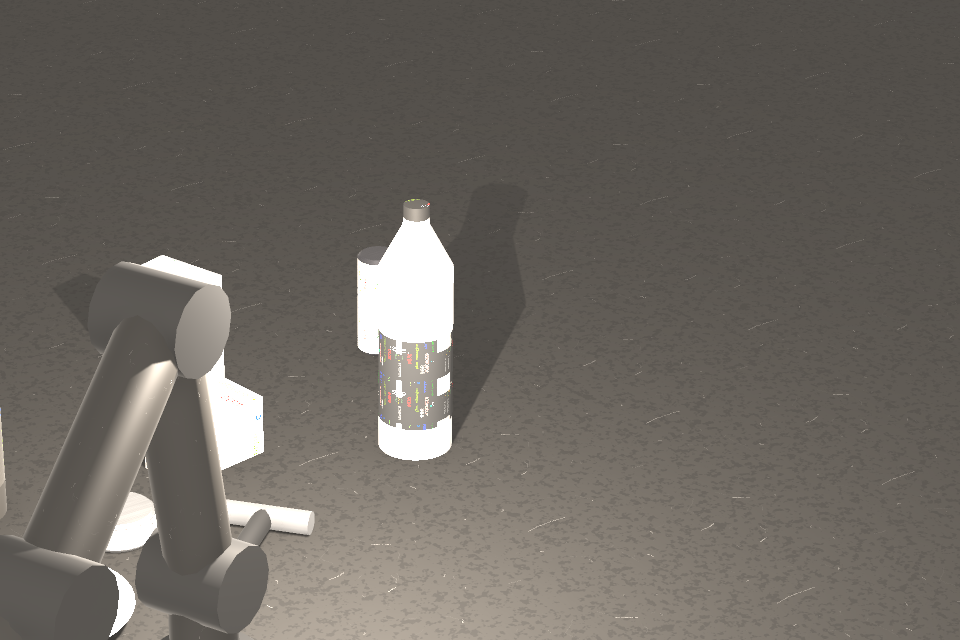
> What is the distance between the camera and point 92,58?
(a) 3.08 metres
(b) 2.15 metres
(c) 1.49 metres
(d) 4.42 metres
(d)
> What is the distance between the camera and the bottle at 415,340?
(a) 1.14 metres
(b) 3.13 metres
(c) 5.17 metres
(d) 1.89 metres
(b)
> What is the distance between the camera and point 940,83?
(a) 4.38 metres
(b) 8.20 metres
(c) 2.34 metres
(d) 1.25 metres
(a)
> What is the distance between the camera and point 396,362?
(a) 2.16 metres
(b) 3.14 metres
(c) 1.48 metres
(b)
> What is the distance between the camera and point 786,498?
(a) 1.47 metres
(b) 3.12 metres
(b)
> What is the distance between the camera and point 695,100?
(a) 4.29 metres
(b) 7.46 metres
(c) 2.47 metres
(a)
> If you stretched a string from point 940,83 straight to point 710,28, how long would it be?
(a) 0.44 metres
(b) 0.21 metres
(c) 0.10 metres
(a)
